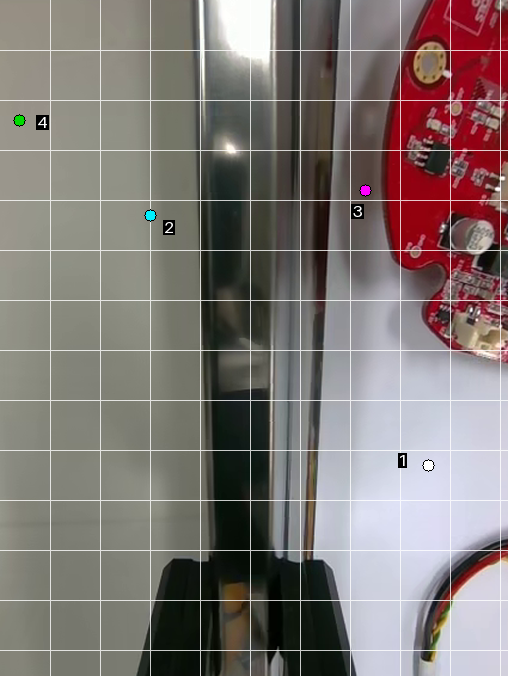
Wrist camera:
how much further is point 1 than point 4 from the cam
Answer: About 2.8 cm further away.
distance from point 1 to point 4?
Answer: approx 12.8 cm
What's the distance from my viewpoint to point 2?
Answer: Looks like 10.5 cm.
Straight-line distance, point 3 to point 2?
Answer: Straight line: 4.9 cm.
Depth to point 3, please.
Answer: Roughly 10.7 cm from the viewpoint.
